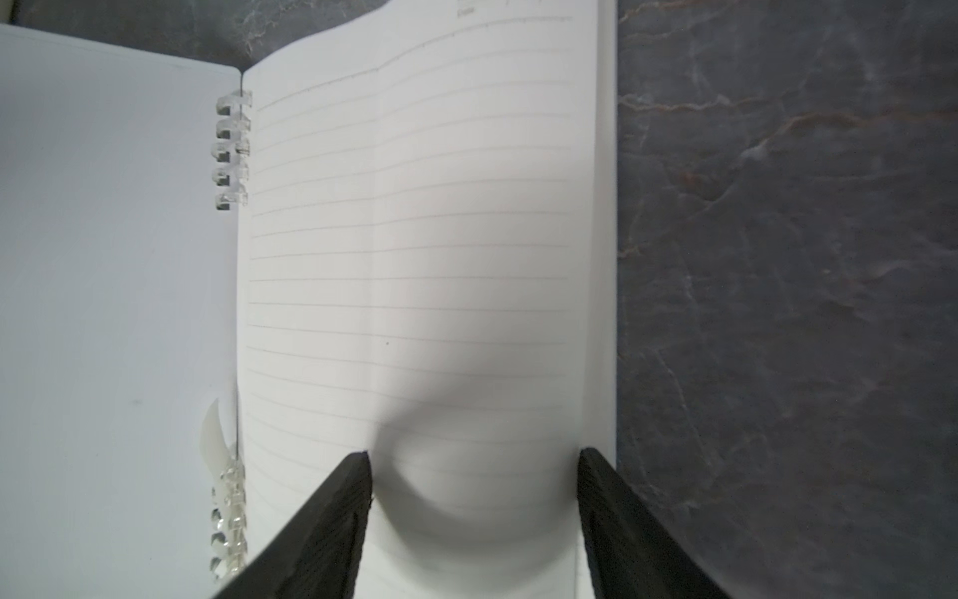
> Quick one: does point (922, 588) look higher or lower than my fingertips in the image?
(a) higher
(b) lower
(b)
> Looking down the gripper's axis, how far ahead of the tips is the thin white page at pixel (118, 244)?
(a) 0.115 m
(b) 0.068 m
(b)
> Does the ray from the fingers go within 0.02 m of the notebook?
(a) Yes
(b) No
(b)
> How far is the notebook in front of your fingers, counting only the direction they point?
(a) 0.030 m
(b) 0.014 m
(a)
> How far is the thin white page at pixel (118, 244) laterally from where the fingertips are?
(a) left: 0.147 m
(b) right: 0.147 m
(a)
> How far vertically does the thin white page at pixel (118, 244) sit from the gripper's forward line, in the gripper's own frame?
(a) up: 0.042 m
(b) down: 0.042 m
(a)
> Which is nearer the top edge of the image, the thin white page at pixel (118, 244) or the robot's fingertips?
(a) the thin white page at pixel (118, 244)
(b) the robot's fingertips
(a)
